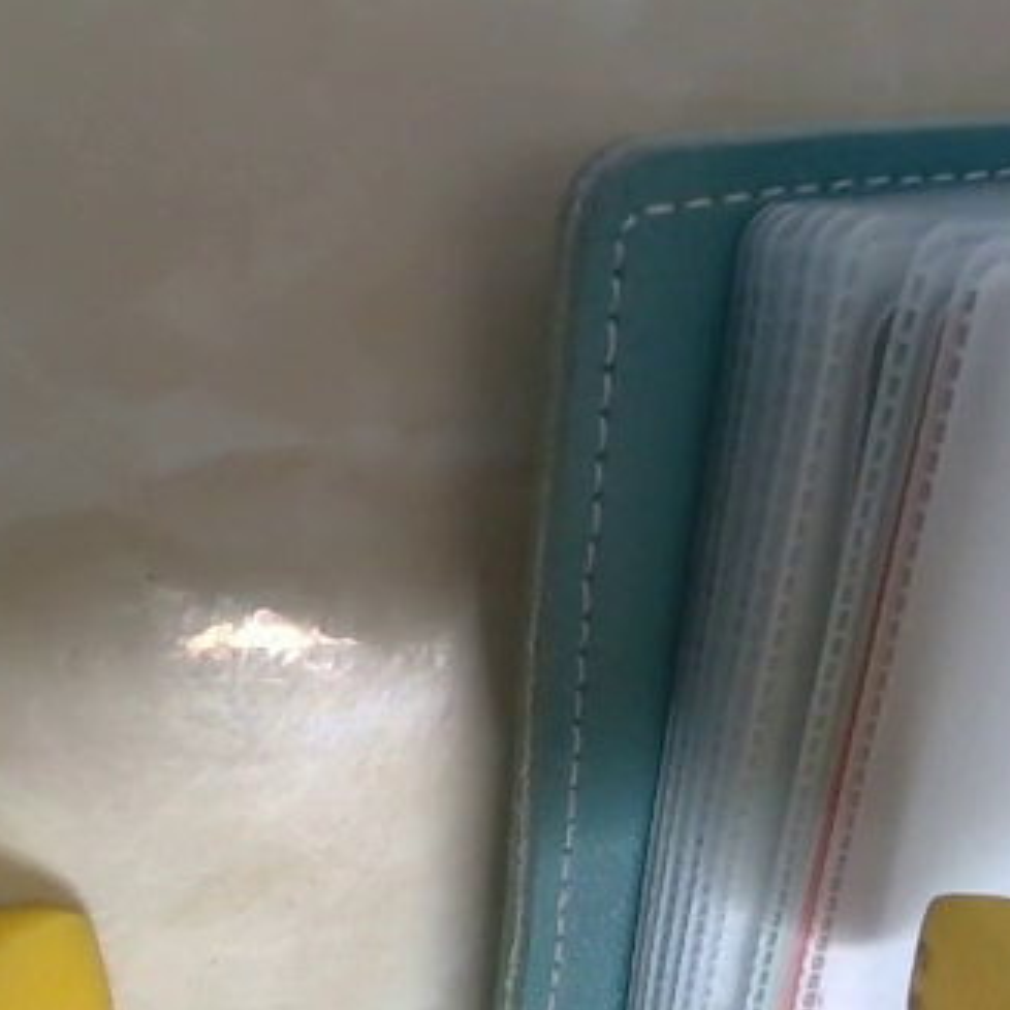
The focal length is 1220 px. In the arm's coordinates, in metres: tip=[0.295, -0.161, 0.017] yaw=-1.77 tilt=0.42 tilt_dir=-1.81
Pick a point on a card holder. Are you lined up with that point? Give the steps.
Card holder: pixel (587, 680)
Going straight down, the gripper lands at: (495, 947)
Gap right in the picture ~ 0.006 m
Gap up in the picture ~ 0.025 m
Picture right, in the arm's axes = (cos(yaw), sin(yaw)) = (cos(-1.77), sin(-1.77)) = (-0.198, -0.980)
Picture up, in the arm's axes = (-sin(yaw), cos(yaw)) = (0.980, -0.198)
Move = gap right * picture right + gap up * picture up = 0.006 * (-0.198, -0.980) + 0.025 * (0.980, -0.198) = (0.023, -0.011) m
Goal = tip + move = (0.295, -0.161) + (0.023, -0.011) = (0.318, -0.172) m
Length of the move = sqrt(0.023**2 + (-0.011)**2) = 0.025 m
Lined up (within 0.02 m)? 0.025 >= 0.02, so no
